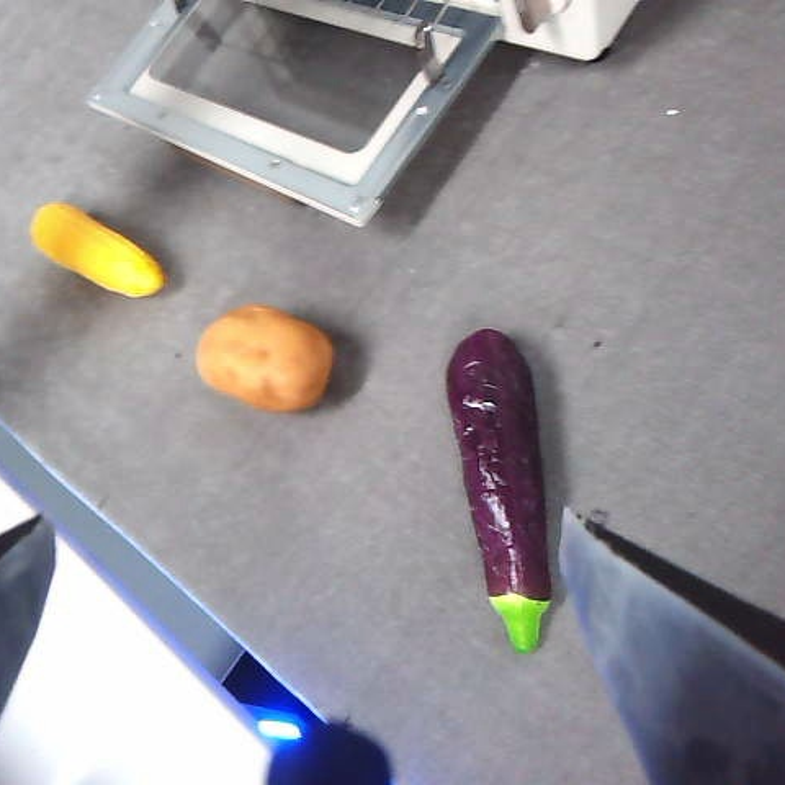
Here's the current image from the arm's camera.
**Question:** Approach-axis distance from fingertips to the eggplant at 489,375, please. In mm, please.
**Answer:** The eggplant at 489,375 is 253 mm ahead.

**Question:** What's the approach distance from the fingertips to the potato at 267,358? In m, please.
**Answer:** About 0.293 m.

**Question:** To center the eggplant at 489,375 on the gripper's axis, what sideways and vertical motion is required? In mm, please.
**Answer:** Go 92 mm right and 62 mm down.

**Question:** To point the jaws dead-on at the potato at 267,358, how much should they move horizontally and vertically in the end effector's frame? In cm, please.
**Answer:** The gripper should go 2.9 cm left and 6.6 cm down.

